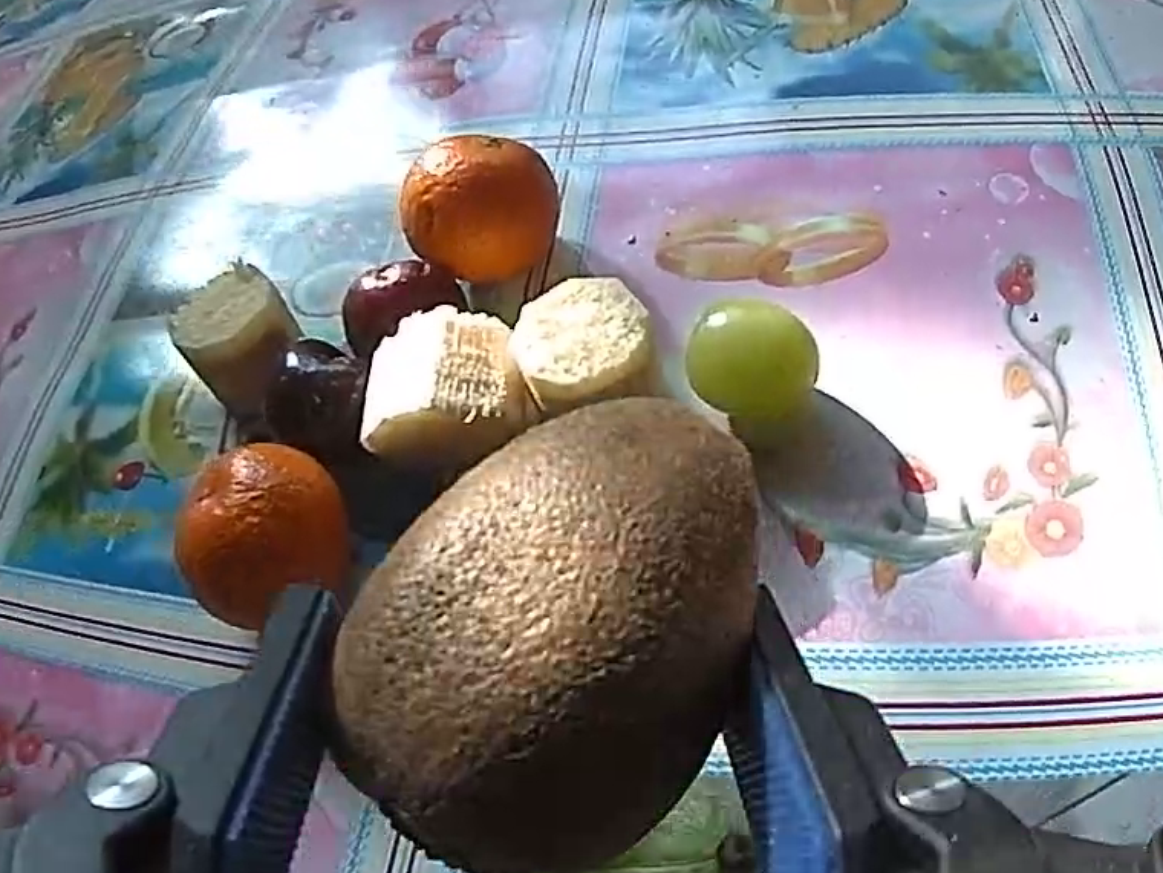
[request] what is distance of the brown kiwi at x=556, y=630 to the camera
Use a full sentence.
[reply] From the look of it, the brown kiwi at x=556, y=630 is 92 millimetres from the camera.
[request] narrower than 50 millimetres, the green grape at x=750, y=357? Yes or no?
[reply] yes
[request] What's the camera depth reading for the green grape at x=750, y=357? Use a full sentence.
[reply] Relative to the camera, the green grape at x=750, y=357 sits at a depth of 173 millimetres.
